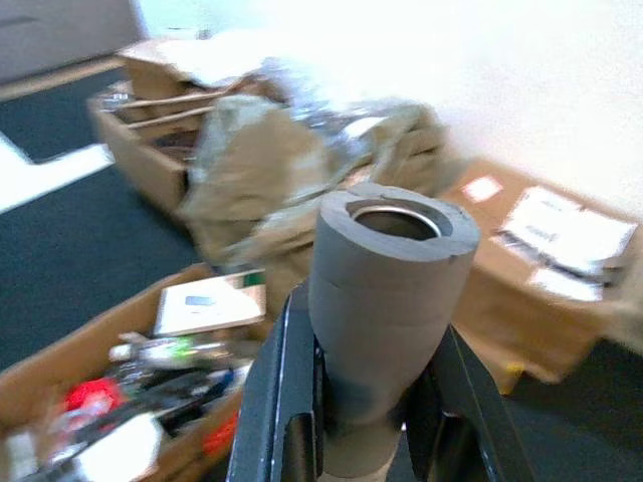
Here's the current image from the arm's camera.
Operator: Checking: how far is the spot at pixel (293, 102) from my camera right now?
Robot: 89.4 cm
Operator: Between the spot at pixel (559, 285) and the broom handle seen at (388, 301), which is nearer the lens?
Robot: the broom handle seen at (388, 301)
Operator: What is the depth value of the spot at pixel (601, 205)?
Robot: 78.8 cm
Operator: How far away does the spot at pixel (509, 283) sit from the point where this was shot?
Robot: 67.2 cm
